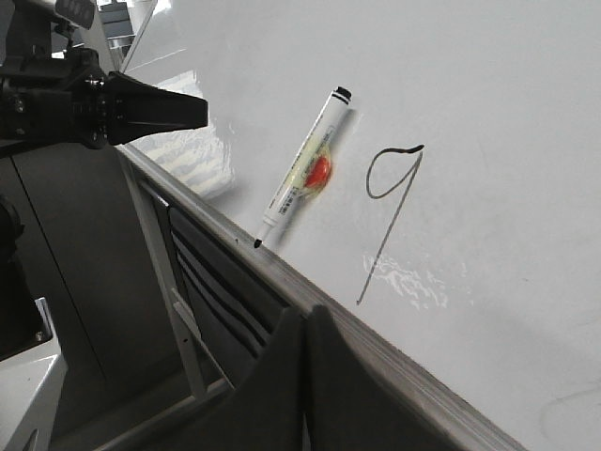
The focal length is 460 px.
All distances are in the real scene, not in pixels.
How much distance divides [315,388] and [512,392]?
183mm

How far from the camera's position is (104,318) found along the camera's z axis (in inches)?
44.82

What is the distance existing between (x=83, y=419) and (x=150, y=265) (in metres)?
0.44

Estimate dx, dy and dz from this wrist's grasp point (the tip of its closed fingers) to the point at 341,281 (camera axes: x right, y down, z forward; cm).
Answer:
(2.5, 1.3, 19.9)

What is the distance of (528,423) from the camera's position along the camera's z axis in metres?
0.21

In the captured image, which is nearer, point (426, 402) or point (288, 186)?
point (426, 402)

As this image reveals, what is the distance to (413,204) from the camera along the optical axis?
294 millimetres

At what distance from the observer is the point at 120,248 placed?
110.9 centimetres

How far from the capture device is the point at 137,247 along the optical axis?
1133mm

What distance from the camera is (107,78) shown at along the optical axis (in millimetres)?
338

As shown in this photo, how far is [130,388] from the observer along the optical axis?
1245 mm

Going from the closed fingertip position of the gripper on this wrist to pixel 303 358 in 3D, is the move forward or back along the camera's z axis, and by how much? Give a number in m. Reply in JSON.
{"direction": "back", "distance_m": 0.030}

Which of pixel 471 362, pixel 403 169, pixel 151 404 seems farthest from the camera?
pixel 151 404

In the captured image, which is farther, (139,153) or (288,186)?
(139,153)

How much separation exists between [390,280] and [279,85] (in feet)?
0.79

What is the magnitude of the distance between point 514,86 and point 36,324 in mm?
485

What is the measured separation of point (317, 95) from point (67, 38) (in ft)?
0.67

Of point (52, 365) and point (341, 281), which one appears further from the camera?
point (52, 365)

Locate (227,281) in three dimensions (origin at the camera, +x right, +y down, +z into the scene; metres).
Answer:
(-0.075, 0.064, 0.448)

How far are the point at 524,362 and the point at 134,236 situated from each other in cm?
103.7

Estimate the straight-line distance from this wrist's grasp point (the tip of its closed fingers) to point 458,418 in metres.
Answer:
0.15

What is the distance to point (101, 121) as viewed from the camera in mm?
343

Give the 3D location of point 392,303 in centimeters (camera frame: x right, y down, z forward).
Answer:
(5.4, 5.3, 28.2)

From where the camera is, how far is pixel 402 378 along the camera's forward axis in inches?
10.13

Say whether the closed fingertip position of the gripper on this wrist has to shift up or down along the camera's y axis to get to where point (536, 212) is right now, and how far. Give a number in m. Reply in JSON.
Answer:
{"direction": "up", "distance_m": 0.033}

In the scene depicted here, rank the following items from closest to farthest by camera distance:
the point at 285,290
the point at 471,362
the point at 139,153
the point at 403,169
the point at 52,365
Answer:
the point at 471,362, the point at 403,169, the point at 285,290, the point at 52,365, the point at 139,153

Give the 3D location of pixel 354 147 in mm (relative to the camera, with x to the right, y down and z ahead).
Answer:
(38, -51, 347)
